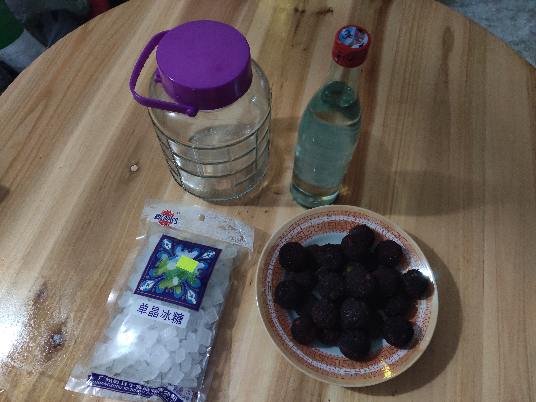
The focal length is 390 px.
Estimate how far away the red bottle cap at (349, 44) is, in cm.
32.9
